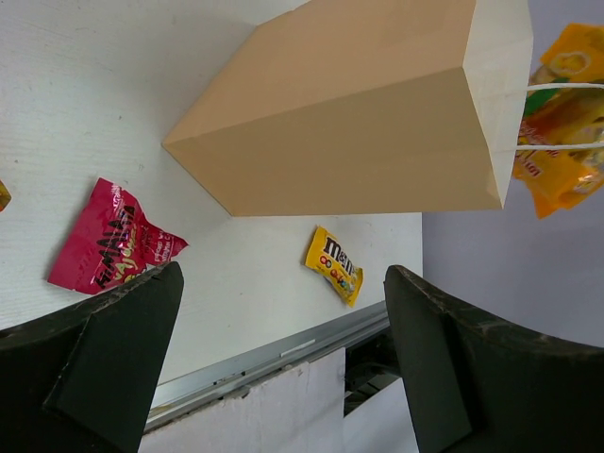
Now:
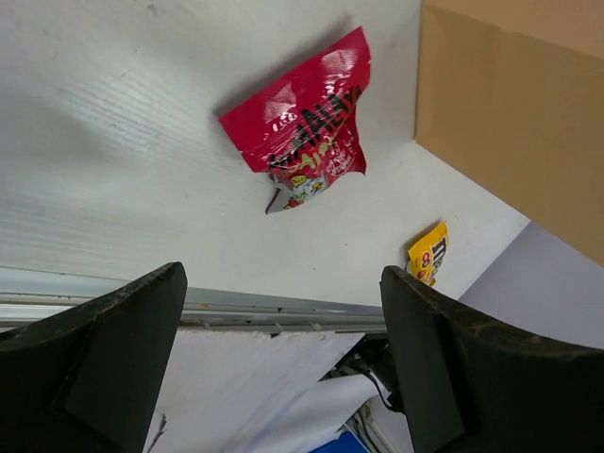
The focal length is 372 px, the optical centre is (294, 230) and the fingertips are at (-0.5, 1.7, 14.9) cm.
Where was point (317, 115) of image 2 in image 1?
[109, 238]
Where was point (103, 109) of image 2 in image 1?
out of view
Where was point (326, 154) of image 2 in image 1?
[137, 253]
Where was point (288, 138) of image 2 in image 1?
[99, 262]
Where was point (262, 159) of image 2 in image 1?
[91, 284]
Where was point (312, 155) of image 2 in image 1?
[123, 260]
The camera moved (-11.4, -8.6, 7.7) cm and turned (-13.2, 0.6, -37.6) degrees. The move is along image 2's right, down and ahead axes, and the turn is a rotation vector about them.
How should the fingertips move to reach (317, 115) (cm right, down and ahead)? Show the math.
Match in image 1: (109, 238)
Lens distortion: small
Without the rotation = (109, 238) rotated by (13.2, -0.6, 37.6) degrees = (157, 32)
Shift in x = 157 - 317 = -160 px
Pixels from centre = 157 - 294 = -137 px
Depth = (focal length * move right - pixels from centre * move ahead) / shift = (372 * (-11.4) - (-137) * 7.7) / (-160) = (-4240.8 - (-1054.9)) / (-160) = -3185.9 / (-160) = 19.9 cm
Right of the camera = (x - centre x) * depth / focal length = (317 - 294) * 19.9 / 372 = 1.2 cm
Down from the camera = (y - centre y) * depth / focal length = (115 - 230) * 19.9 / 372 = -6.2 cm
From the fingertips = (right, down, depth) - fingertips = (1.2, -6.2, 19.9) - (-0.5, 1.7, 14.9) = (1.7, -7.9, 5.0) cm
Between the fingers? no
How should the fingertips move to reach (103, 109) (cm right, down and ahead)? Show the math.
Match in image 1: out of view, so can't triangulate
Depth ~ 15.3 cm
Right of the camera = (x - centre x) * depth / focal length = (103 - 294) * 15.3 / 372 = -7.9 cm
Down from the camera = (y - centre y) * depth / focal length = (109 - 230) * 15.3 / 372 = -5.0 cm
From the fingertips = (right, down, depth) - fingertips = (-7.9, -5.0, 15.3) - (-0.5, 1.7, 14.9) = (-7.4, -6.7, 0.4) cm
Between the fingers? no
